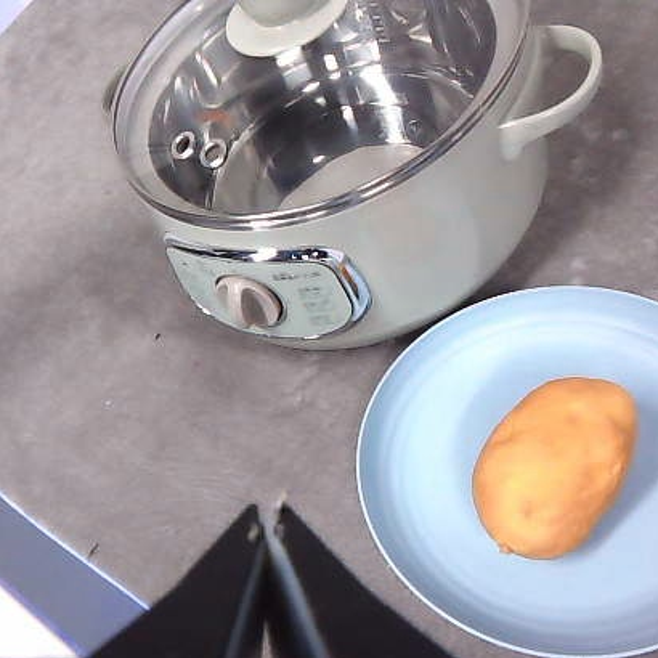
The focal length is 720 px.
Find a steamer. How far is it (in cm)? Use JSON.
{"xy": [416, 241], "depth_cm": 36.5}
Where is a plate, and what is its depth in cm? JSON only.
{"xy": [434, 435], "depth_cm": 41.0}
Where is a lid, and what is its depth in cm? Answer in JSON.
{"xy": [320, 95], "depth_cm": 48.6}
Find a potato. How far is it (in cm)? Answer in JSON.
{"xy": [552, 467], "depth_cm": 32.4}
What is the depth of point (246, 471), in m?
0.447
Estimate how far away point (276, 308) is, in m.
0.390
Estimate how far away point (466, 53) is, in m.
0.412
